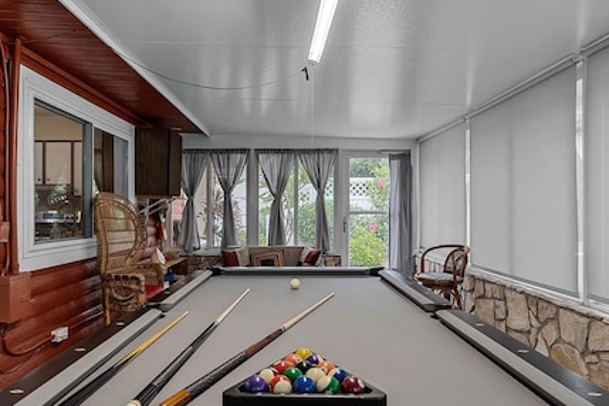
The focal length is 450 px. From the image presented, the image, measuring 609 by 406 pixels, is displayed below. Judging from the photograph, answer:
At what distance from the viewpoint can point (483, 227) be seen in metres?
5.25

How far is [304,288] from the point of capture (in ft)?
9.69

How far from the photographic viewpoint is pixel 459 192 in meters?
5.98

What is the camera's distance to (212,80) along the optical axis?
156 inches

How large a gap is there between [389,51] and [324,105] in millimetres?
1740

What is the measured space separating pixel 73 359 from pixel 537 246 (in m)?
3.92

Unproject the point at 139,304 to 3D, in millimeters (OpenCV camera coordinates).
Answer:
(-1370, 844, 3701)

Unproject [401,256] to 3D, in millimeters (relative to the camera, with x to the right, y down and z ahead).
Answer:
(1565, 872, 7463)

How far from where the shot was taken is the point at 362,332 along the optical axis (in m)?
1.88

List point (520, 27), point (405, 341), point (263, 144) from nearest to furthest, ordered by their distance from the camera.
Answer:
point (405, 341), point (520, 27), point (263, 144)

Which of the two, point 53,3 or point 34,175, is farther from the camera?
point 34,175

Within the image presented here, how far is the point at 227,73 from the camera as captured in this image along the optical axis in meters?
3.76

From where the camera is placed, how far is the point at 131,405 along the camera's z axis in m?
1.02

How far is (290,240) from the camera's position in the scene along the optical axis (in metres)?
7.18

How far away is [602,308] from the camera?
3185 mm

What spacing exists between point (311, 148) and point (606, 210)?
180 inches

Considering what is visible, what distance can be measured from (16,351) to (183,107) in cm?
300

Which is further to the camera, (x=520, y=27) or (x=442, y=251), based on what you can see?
(x=442, y=251)

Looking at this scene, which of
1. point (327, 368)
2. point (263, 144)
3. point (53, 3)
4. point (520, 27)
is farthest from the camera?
point (263, 144)

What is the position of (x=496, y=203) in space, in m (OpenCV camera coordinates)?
(2.05, 0.01, 4.97)

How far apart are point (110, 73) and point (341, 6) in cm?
202

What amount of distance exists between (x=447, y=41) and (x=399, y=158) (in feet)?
14.6

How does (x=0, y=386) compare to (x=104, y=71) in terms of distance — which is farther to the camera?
(x=104, y=71)
